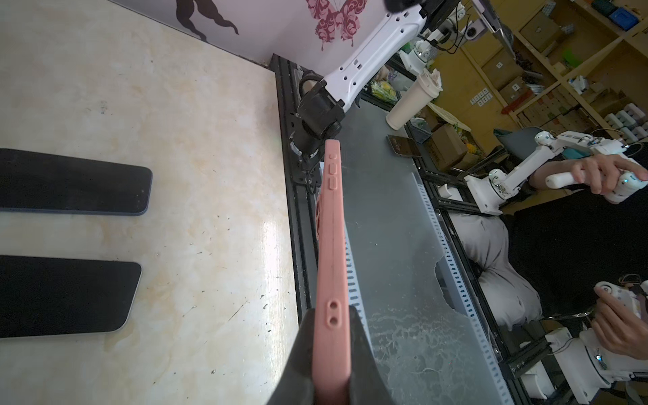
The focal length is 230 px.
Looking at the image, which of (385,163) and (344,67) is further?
(385,163)

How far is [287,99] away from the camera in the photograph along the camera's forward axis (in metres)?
0.588

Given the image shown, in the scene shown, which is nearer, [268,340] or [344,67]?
[268,340]

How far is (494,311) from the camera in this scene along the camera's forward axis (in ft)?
2.160

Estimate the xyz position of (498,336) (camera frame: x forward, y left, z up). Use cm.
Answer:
(59.3, -45.0, -35.2)

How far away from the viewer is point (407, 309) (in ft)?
1.564

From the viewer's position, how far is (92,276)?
0.828 feet

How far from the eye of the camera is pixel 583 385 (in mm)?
601

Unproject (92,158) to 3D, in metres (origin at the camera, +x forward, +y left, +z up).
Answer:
(0.310, 0.322, 0.045)

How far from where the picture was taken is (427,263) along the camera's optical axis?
0.584 metres

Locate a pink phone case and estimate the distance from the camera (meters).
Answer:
(331,245), 0.090 meters

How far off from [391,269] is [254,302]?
1.004 ft

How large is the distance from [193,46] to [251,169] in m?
0.317

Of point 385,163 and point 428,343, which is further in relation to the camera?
point 385,163

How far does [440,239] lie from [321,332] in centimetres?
69.8

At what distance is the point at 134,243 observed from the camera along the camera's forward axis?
0.958ft

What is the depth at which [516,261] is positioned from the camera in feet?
2.847

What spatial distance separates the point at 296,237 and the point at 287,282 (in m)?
0.078
